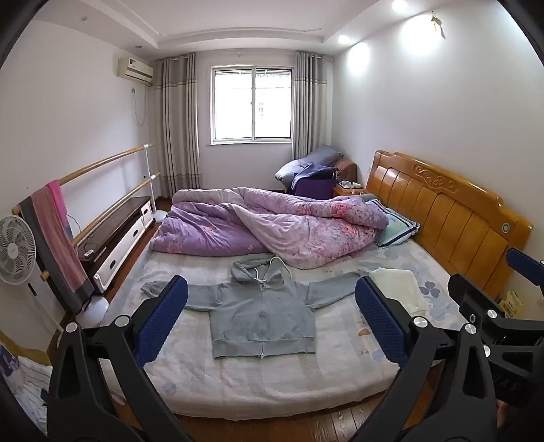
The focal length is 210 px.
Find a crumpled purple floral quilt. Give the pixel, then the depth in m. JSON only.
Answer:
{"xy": [272, 224], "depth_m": 1.364}

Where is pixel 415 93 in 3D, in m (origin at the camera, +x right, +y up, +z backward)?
(1.247, 1.117, -1.284)

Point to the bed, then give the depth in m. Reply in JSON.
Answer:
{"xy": [272, 381], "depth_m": 0.531}

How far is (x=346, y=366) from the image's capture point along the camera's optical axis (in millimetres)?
582

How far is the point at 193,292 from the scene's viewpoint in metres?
0.900

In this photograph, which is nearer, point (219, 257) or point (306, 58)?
point (219, 257)

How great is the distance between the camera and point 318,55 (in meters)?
2.714

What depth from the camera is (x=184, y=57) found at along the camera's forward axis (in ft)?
7.679

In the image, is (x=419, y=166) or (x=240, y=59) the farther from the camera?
(x=240, y=59)

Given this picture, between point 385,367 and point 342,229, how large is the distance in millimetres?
901

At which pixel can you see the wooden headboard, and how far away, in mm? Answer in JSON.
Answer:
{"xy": [441, 211], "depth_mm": 1136}

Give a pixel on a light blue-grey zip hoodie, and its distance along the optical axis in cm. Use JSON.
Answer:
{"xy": [261, 316], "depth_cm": 79.0}

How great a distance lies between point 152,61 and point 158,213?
2.491 m

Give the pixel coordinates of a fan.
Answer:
[15, 251]

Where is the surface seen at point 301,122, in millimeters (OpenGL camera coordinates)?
(435, 1625, -3225)

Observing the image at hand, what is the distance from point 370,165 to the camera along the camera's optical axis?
91.21 inches

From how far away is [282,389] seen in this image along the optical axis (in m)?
0.504

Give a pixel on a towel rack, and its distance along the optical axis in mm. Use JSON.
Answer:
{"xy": [102, 217], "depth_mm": 1441}

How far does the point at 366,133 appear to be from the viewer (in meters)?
2.303

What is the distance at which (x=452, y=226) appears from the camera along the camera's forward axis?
1.026 meters

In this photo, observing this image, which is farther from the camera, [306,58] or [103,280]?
[306,58]

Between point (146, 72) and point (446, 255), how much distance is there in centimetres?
395.1

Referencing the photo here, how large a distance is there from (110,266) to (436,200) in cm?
263.6
